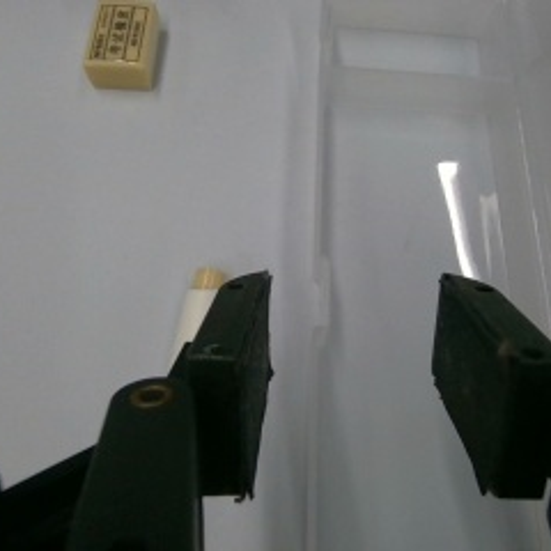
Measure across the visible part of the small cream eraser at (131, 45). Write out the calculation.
Real span ≈ 2.4 cm
Edges: (90, 40), (156, 48)
Span in pixels = √((156 - 90)² + (48 - 40)²) = 66 px
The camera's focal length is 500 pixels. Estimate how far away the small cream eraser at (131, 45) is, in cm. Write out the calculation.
Depth = focal length · real span / span in pixels = 500 · 2.4 / 66 = 18.2 cm
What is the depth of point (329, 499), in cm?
14.5
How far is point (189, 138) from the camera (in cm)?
18.6
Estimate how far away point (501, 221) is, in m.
0.18
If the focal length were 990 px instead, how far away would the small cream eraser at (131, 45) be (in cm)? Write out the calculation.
Depth = focal length · real span / span in pixels = 990 · 2.4 / 66 = 36.0 cm
